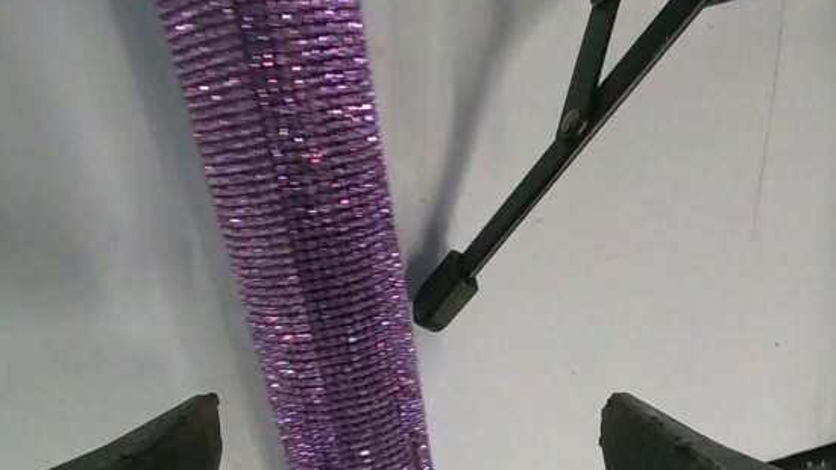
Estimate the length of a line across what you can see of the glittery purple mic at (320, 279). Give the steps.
Actual size ≈ 3.7 cm
Edges: (241, 292), (401, 266)
Apparent size = √((401 - 241)² + (292 - 266)²) = 162 px
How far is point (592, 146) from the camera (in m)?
0.195
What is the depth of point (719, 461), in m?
0.099
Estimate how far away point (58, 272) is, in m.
0.155
